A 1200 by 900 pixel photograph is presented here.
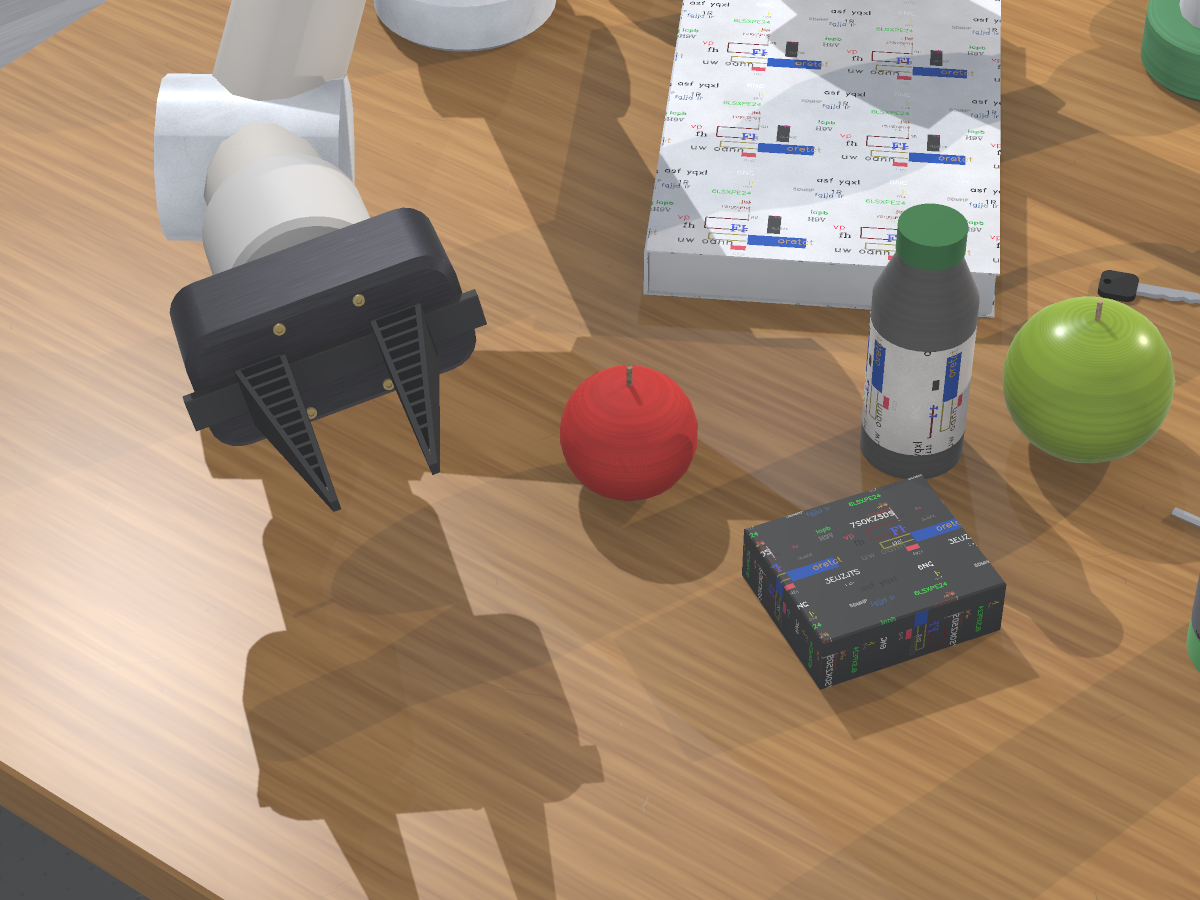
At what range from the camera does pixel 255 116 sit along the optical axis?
127.2 cm

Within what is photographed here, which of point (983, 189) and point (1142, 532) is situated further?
point (983, 189)

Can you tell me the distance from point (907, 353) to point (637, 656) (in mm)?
177

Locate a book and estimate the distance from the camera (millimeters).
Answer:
(822, 145), 1415 millimeters

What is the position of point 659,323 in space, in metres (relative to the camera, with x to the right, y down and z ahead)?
(0.028, -0.061, 1.354)

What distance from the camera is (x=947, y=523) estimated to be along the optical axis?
120.9 centimetres

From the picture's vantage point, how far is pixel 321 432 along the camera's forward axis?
4.252 ft

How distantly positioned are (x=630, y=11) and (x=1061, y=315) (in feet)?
1.308

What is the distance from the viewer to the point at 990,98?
1.445 meters

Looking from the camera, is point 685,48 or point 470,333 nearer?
point 470,333

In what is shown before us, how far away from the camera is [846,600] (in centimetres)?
117.5

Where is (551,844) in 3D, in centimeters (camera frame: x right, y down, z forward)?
(-1.9, 15.6, 111.5)

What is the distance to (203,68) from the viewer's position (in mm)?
1513

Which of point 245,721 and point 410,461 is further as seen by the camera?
point 410,461

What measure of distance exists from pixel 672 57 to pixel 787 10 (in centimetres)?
6.7

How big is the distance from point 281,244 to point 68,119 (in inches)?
13.60

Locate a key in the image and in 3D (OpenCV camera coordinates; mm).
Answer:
(1132, 287), at (258, -79, 1369)

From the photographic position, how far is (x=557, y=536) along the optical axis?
1245mm

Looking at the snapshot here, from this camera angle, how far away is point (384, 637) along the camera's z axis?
119.9cm
